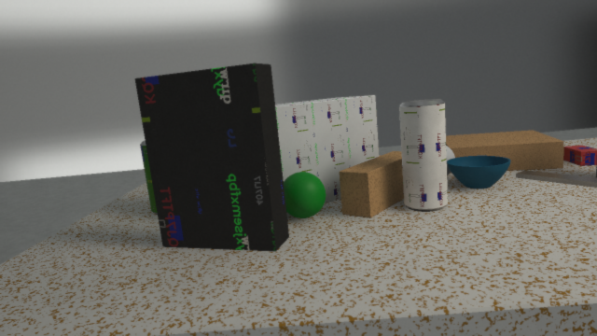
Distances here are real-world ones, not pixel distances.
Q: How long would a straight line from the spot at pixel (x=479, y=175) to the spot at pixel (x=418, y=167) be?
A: 5 inches.
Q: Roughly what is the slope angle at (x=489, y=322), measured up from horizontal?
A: 90 deg.
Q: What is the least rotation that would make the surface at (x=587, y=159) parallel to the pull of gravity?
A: 0 deg.
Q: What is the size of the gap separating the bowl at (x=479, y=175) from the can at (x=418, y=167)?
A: 2 inches.
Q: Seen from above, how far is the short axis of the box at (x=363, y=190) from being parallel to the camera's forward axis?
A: 50 deg.
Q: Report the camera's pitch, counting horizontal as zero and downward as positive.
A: 11 deg.
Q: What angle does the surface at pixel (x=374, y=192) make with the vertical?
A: 0 deg.
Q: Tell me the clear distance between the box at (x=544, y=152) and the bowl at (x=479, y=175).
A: 2 inches.
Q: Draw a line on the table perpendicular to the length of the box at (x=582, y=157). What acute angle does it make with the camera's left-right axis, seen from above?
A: 8 deg.
